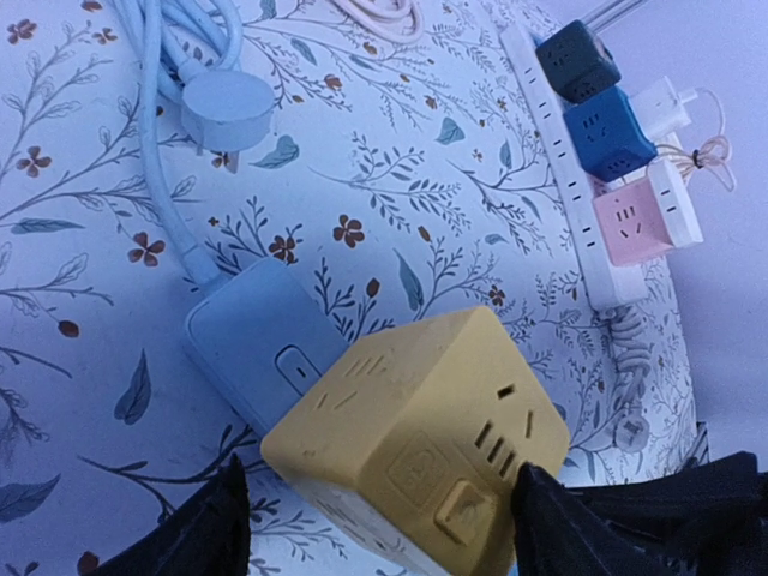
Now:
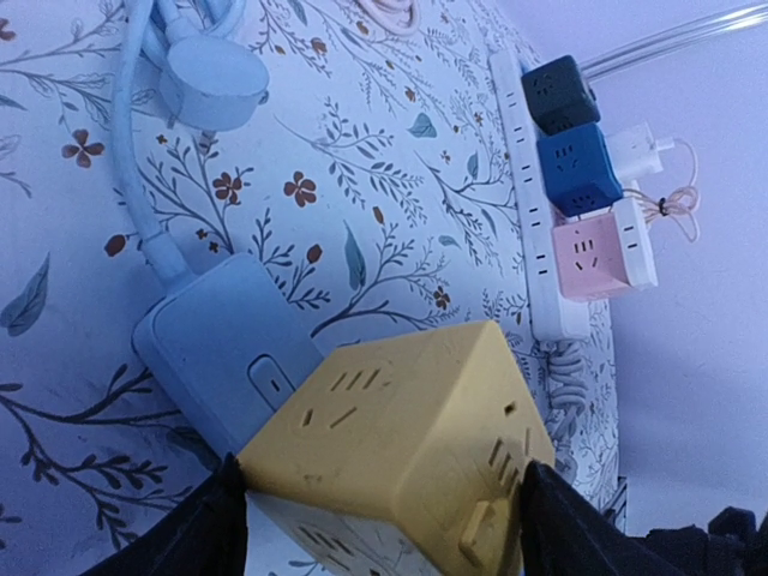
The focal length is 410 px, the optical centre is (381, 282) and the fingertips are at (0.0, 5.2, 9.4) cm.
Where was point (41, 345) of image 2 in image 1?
[156, 426]
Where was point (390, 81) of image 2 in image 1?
[409, 94]
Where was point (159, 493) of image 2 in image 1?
[276, 522]
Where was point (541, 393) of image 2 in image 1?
[607, 360]
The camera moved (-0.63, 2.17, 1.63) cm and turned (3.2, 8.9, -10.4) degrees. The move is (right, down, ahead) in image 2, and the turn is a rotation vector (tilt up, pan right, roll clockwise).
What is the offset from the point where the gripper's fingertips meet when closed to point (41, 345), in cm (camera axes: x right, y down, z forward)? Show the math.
Same point in image 1: (156, 426)
Lens distortion: too large to triangulate
Estimated depth ≈ 9.0 cm
Right of the camera ≈ -9.9 cm
Down from the camera ≈ 1.8 cm
From the fingertips = (right, down, depth) − fingertips = (-9.9, 1.8, 9.0) − (0.0, 5.2, 9.4) = (-9.9, -3.4, -0.4) cm
Between the fingers? no
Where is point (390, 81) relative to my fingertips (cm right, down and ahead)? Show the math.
Same point in image 1: (409, 94)
Lens distortion: too large to triangulate
Estimated depth ≈ 24.1 cm
Right of the camera ≈ 0.6 cm
Down from the camera ≈ -12.9 cm
From the fingertips = (right, down, depth) − fingertips = (0.6, -12.9, 24.1) − (0.0, 5.2, 9.4) = (0.6, -18.1, 14.7) cm
Between the fingers? no
